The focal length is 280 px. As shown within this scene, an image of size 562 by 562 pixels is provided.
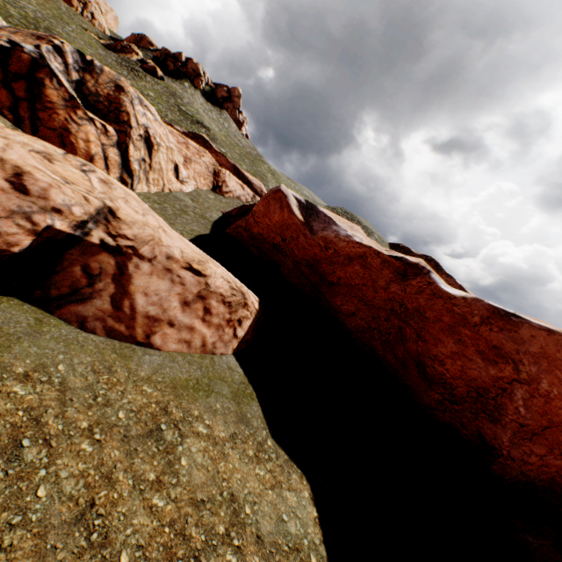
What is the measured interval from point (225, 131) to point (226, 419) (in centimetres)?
6354

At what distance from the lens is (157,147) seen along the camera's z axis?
70.0 ft

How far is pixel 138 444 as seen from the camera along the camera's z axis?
24.2 ft

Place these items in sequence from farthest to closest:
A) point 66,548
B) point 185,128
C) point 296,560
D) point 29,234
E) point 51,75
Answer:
point 185,128
point 51,75
point 29,234
point 296,560
point 66,548

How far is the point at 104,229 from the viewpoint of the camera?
32.6 feet

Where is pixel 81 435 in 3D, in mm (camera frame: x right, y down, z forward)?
(-4885, 3768, 6871)

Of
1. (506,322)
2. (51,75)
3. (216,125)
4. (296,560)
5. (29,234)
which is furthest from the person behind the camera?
(216,125)

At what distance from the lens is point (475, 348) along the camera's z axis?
1341cm

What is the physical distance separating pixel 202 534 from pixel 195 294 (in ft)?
24.6

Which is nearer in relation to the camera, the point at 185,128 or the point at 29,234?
the point at 29,234

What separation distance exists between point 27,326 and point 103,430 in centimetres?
383

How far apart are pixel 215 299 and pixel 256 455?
6041 mm

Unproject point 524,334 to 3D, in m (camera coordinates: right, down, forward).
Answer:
(10.53, 2.30, 12.15)

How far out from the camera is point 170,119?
42.9 meters

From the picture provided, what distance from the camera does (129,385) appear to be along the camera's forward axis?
8.52 meters

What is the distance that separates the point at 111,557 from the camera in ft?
18.2

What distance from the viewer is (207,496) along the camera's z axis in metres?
7.29

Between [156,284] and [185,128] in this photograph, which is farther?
[185,128]

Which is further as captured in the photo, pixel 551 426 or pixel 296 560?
pixel 551 426

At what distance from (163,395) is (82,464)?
264cm

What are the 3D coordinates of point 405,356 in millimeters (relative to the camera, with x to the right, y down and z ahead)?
(7317, 4473, 16547)

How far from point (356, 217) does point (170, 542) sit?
67.8 metres

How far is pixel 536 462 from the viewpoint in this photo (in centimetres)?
1380
